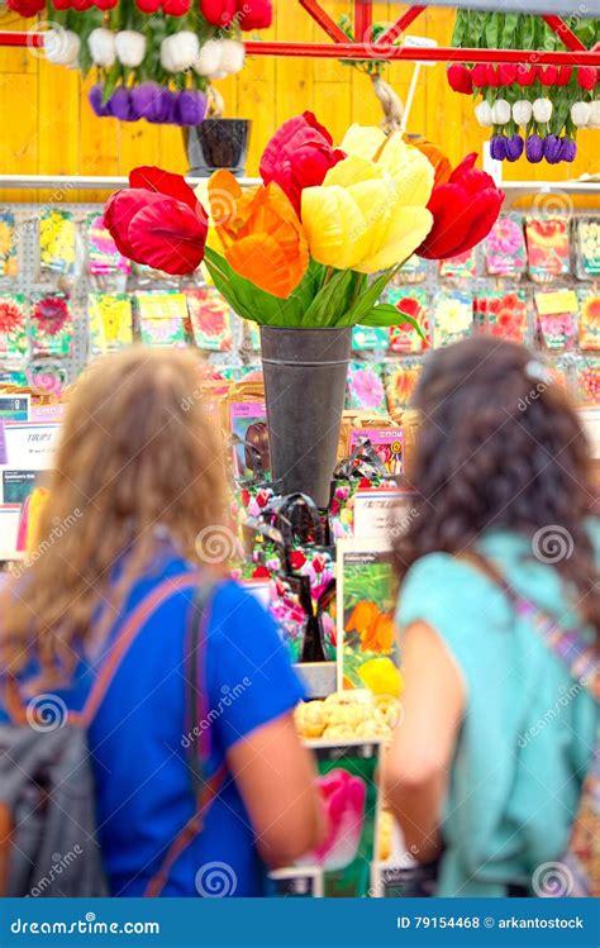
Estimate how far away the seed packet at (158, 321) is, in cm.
1103.1
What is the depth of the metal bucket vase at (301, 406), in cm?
485.9
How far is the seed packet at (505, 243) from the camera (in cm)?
1191.4
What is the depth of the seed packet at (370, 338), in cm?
1150.8
